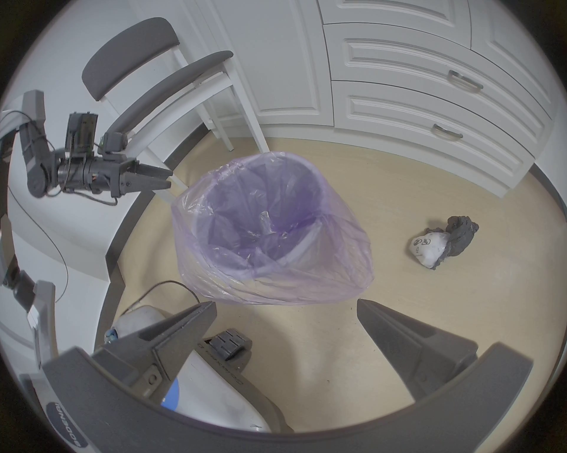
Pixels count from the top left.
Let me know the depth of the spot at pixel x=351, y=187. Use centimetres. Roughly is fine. 48 centimetres
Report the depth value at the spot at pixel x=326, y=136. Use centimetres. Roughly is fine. 59 centimetres
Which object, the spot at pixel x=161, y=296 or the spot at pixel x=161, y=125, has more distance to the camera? The spot at pixel x=161, y=296
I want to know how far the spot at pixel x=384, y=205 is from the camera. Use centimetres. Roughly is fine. 42 centimetres
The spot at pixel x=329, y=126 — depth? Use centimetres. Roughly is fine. 53 centimetres
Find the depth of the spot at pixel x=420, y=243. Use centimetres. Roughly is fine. 29 centimetres
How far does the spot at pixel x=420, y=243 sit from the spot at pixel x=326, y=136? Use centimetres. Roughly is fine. 54 centimetres
